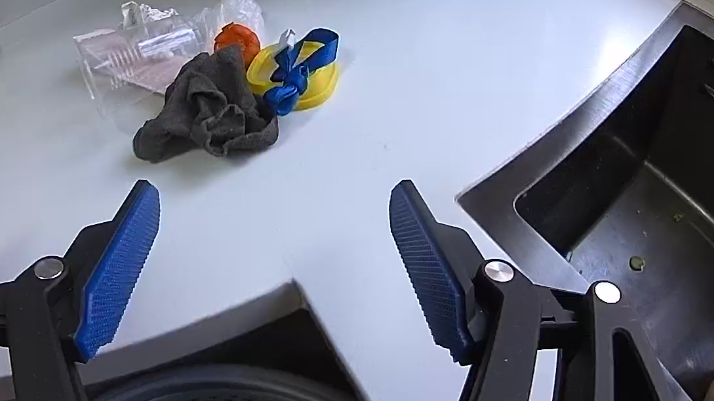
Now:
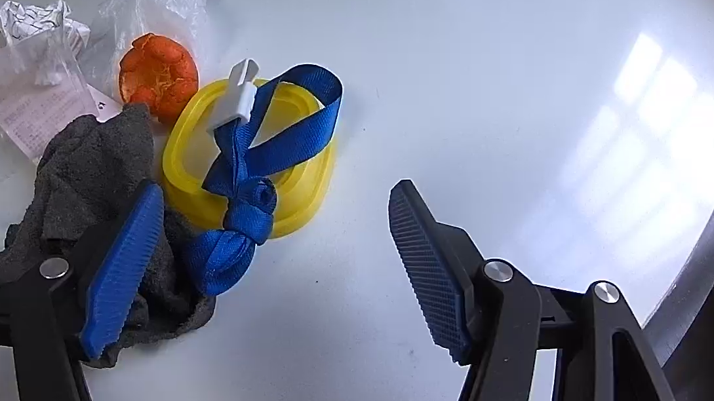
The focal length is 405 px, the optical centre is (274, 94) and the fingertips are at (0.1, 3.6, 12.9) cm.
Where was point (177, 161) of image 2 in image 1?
[254, 74]
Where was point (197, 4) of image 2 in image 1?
[257, 11]
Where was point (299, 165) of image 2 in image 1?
[318, 70]
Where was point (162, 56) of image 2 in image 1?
[241, 33]
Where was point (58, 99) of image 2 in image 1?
[170, 66]
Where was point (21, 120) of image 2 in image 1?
[145, 76]
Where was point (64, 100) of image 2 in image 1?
[174, 65]
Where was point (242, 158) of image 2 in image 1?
[291, 63]
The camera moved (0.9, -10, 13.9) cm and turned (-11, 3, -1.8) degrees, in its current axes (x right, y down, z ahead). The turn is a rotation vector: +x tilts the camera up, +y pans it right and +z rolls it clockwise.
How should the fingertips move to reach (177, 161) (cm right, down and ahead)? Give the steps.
In image 1: (254, 74)
Lens distortion: small
Corrected for the turn = (254, 74) rotated by (11, -3, 1.8) degrees = (234, -7)
Shift in y = -7 - 161 = -168 px
Pixels from centre = -7 - 94 = -101 px
Depth = (focal length * move down - pixels from centre * move ahead) / shift = (405 * (-10) - (-101) * 13.9) / (-168) = (-4050 - (-1403.9)) / (-168) = -2646.1 / (-168) = 15.8 cm
Right of the camera = (x - centre x) * depth / focal length = (177 - 274) * 15.8 / 405 = -3.8 cm
Down from the camera = (y - centre y) * depth / focal length = (161 - 94) * 15.8 / 405 = 2.6 cm
From the fingertips = (right, down, depth) - fingertips = (-3.8, 2.6, 15.8) - (0.1, 3.6, 12.9) = (-3.9, -1.0, 2.9) cm
If I closed now, would that point be between the fingertips? no
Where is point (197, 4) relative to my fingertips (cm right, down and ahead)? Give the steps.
In image 1: (257, 11)
Lens distortion: small
Corrected for the turn = (257, 11) rotated by (11, -3, 1.8) degrees = (238, -76)
Shift in y = -76 - 4 = -80 px
Pixels from centre = -76 - 94 = -170 px
Depth = (focal length * move down - pixels from centre * move ahead) / shift = (405 * (-10) - (-170) * 13.9) / (-80) = (-4050 - (-2363)) / (-80) = -1687 / (-80) = 21.1 cm
Right of the camera: about -4.2 cm
Down from the camera: about -4.8 cm
From the fingertips = (right, down, depth) - fingertips = (-4.2, -4.8, 21.1) - (0.1, 3.6, 12.9) = (-4.3, -8.4, 8.2) cm
If I closed now, would that point be between the fingertips? no
